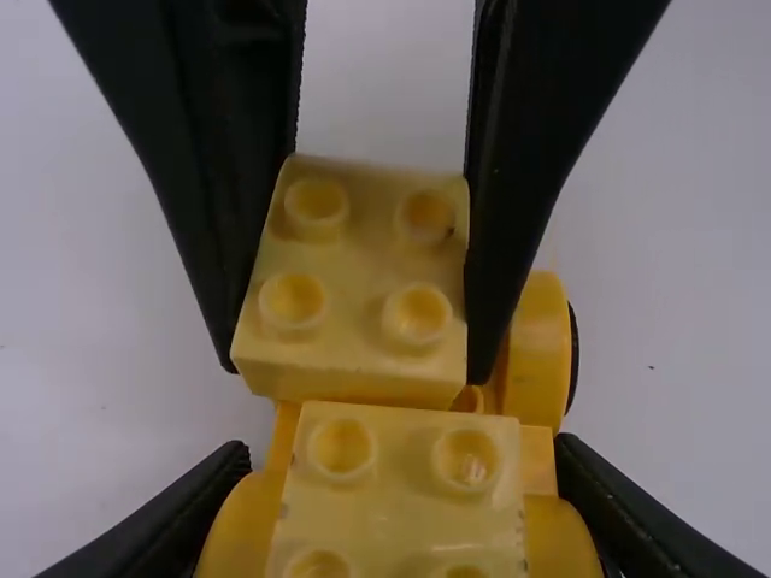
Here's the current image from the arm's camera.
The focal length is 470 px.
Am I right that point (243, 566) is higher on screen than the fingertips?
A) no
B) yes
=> A
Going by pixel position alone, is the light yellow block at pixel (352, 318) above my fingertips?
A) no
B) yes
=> B
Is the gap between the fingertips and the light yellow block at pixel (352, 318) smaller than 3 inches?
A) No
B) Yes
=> B
